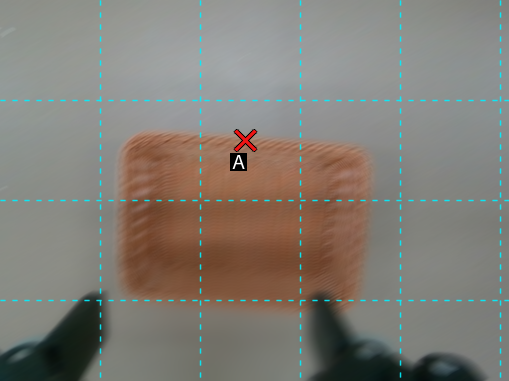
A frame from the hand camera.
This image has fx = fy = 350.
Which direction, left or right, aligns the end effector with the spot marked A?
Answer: right
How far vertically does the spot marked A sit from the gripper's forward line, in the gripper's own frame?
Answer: 7.5 cm up
